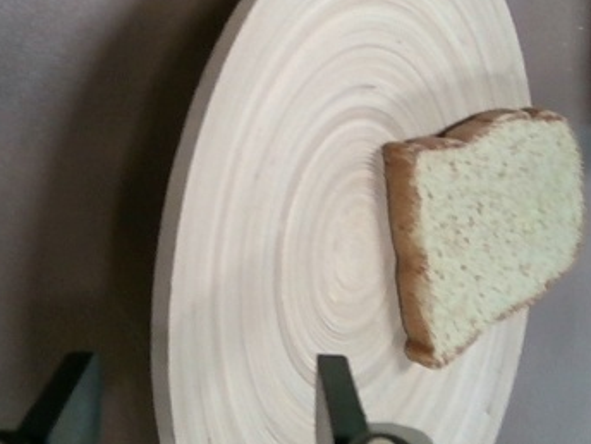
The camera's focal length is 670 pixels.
From where the picture was taken, the spot at pixel <181, 386> is about 7.6 in away.
Looking at the spot at pixel <30, 49> and the spot at pixel <569, 284>, the camera sits closer to the spot at pixel <30, 49>.
The photo places the spot at pixel <526, 422> at a depth of 23.3 in.
Looking at the spot at pixel <499, 240> and the spot at pixel <136, 401>, what sits nearer the lens is the spot at pixel <136, 401>.
Measured from the camera, the spot at pixel <158, 85> is 8.8 in away.
